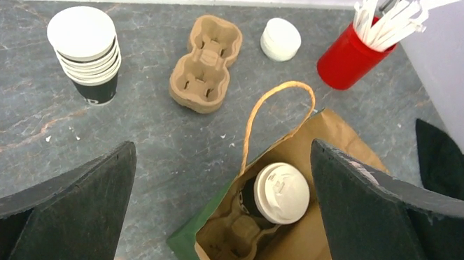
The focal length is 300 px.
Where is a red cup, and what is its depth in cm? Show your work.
Location: (350, 59)
Edges: (335, 41), (369, 71)
Size in pixels = sqrt((369 - 335)^2 + (71 - 41)^2) = 45 px
Physical size: about 10.2 cm
Distance from the camera = focal length * physical size / size in pixels = 300 * 10.2 / 45 = 68.0 cm
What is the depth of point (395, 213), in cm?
7.6
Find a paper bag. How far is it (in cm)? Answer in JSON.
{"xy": [285, 251], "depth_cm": 40.5}
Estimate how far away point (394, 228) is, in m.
0.08
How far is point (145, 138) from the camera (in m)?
0.57
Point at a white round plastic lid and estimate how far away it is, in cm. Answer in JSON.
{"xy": [82, 30], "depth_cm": 42.3}
